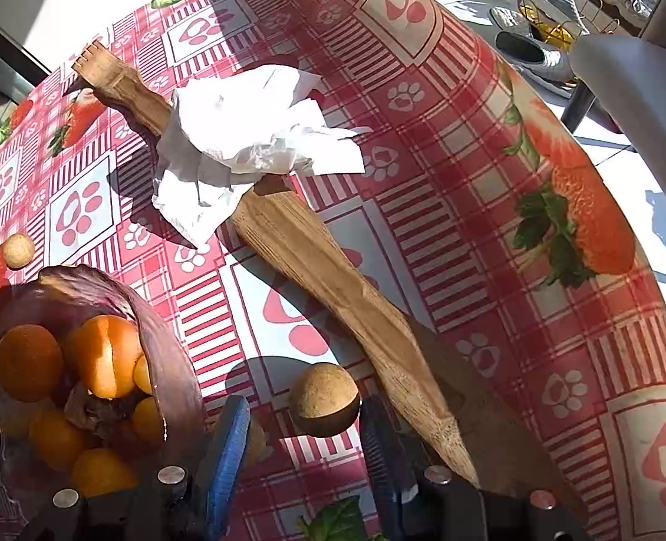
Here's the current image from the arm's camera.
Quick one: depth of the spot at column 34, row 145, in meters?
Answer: The camera is 0.250 m from the spot at column 34, row 145.
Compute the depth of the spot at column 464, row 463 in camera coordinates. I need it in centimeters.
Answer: I'd estimate 11.2 cm.
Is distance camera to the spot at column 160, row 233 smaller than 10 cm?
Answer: no
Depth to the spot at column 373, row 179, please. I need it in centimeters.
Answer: About 16.3 cm.
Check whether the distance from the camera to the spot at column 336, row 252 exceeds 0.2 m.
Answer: no
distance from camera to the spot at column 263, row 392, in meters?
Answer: It's roughly 0.142 m from the lens.
